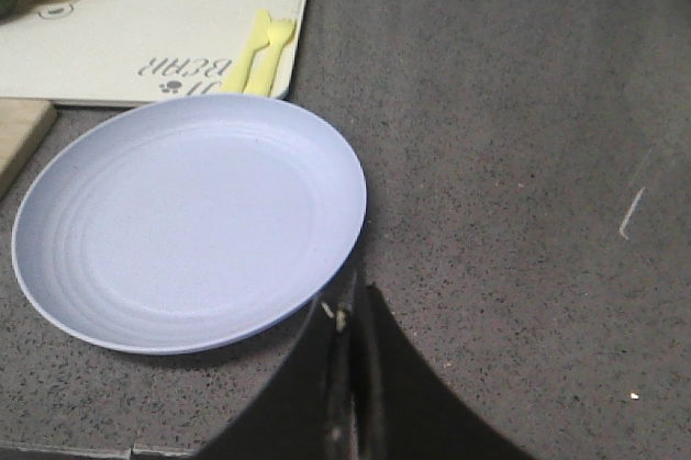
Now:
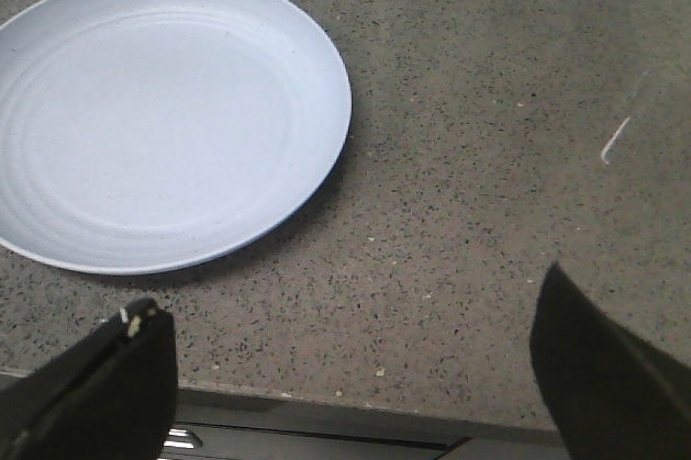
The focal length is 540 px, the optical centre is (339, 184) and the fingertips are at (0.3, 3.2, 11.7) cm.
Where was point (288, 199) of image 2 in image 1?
[313, 280]
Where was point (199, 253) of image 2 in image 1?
[236, 331]
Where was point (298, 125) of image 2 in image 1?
[320, 215]
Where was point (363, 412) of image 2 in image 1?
out of view
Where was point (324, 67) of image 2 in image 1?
[341, 163]
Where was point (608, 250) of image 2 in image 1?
[616, 313]
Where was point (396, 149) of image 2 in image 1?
[410, 230]
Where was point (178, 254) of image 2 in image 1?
[218, 334]
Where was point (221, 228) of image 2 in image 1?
[255, 310]
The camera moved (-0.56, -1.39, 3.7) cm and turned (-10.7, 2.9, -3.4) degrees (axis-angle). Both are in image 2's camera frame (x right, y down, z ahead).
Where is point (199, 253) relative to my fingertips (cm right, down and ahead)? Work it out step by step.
Same point in image 1: (236, 331)
Lens distortion: small
With the camera's turn undone = (236, 331) rotated by (10.7, -2.9, 3.4) degrees = (206, 221)
Shift in y = 221 - 253 = -32 px
Pixels from centre = 221 - 184 = 37 px
Depth = (focal length * move down - pixels from centre * move ahead) / shift = (540 * (-1.39) - 37 * 3.7) / (-32) = (-750.6 - 136.9) / (-32) = -887.5 / (-32) = 27.7 cm
Right of the camera = (x - centre x) * depth / focal length = (199 - 339) * 27.7 / 540 = -7.2 cm
Down from the camera = (y - centre y) * depth / focal length = (253 - 184) * 27.7 / 540 = 3.5 cm
From the fingertips = (right, down, depth) - fingertips = (-7.2, 3.5, 27.7) - (0.3, 3.2, 11.7) = (-7.5, 0.3, 16.0) cm
Would closing now pinch that exact spot? no
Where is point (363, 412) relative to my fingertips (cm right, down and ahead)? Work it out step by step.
Same point in image 1: out of view, so can't triangulate
Depth by eye: about 25.6 cm
Right of the camera = (x - centre x) * depth / focal length = (363 - 339) * 25.6 / 540 = 1.1 cm
Down from the camera = (y - centre y) * depth / focal length = (412 - 184) * 25.6 / 540 = 10.8 cm
From the fingertips = (right, down, depth) - fingertips = (1.1, 10.8, 25.6) - (0.3, 3.2, 11.7) = (0.8, 7.6, 13.9) cm
Would closing now pinch that exact spot? no
